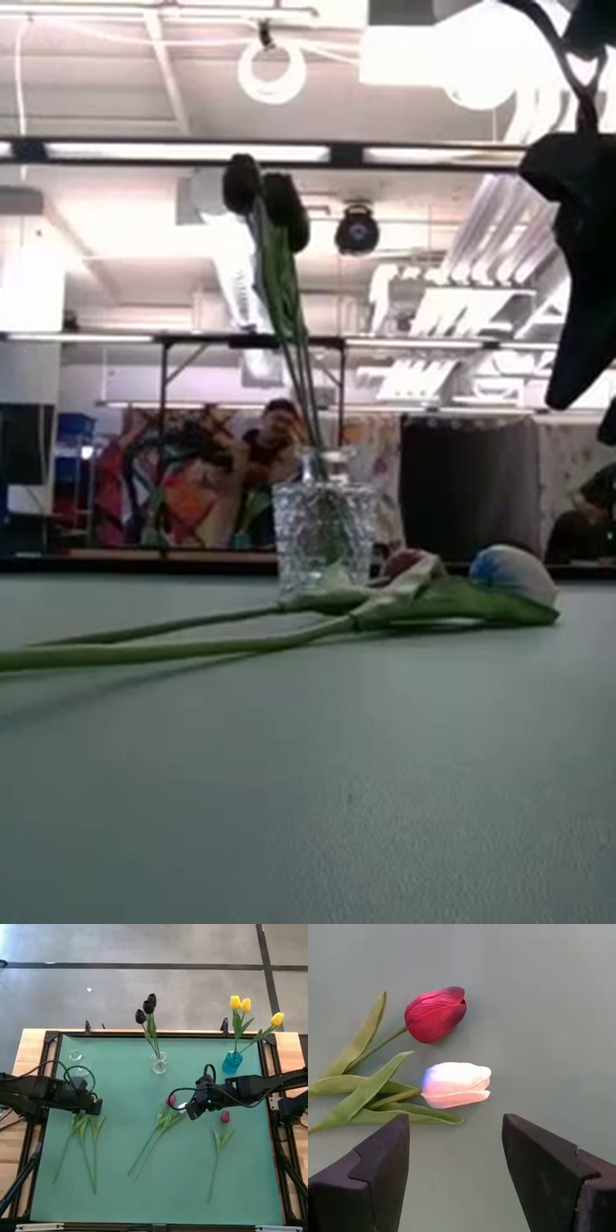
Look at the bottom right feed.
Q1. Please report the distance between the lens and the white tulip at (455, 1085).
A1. 17.9cm.

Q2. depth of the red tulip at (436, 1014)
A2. Maybe 19.1cm.

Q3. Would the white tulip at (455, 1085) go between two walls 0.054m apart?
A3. Yes

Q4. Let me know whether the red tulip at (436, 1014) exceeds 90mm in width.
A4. No

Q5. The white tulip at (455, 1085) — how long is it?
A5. It measures roughly 4.4cm.

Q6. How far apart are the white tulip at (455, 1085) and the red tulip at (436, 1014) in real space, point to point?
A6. Estimated: 5.1cm.

